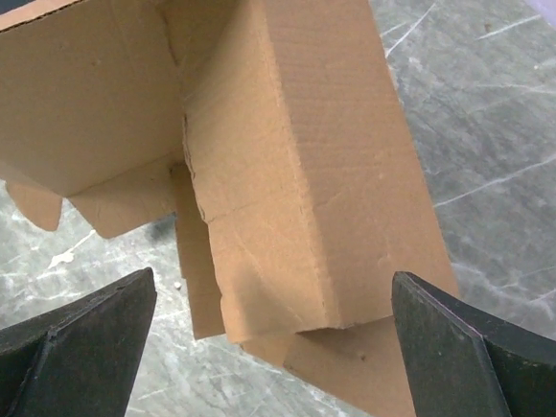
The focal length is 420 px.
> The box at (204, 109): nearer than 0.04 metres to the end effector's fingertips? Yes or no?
no
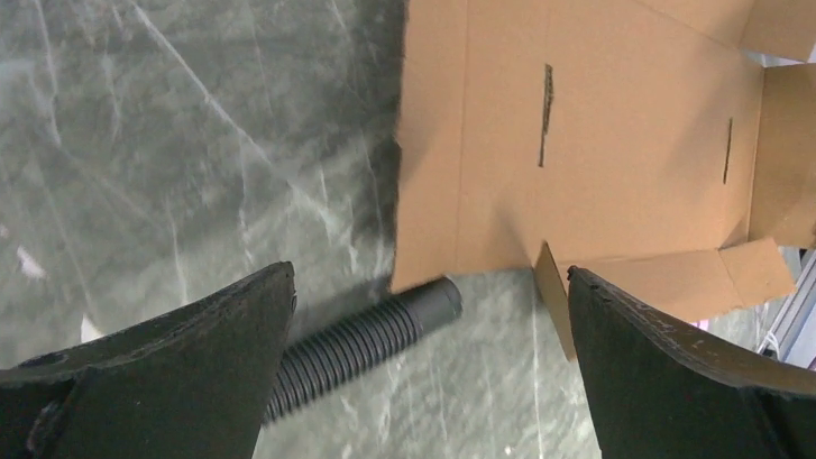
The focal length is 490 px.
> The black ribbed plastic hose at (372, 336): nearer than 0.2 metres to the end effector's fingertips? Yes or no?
yes
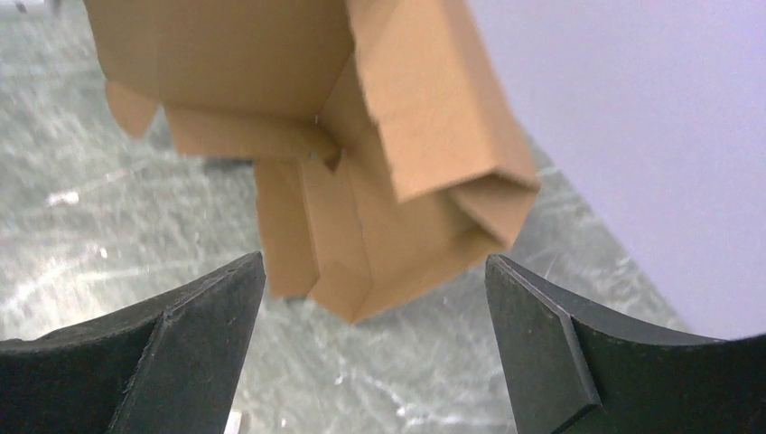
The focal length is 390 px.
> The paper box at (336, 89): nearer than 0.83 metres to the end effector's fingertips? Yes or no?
yes
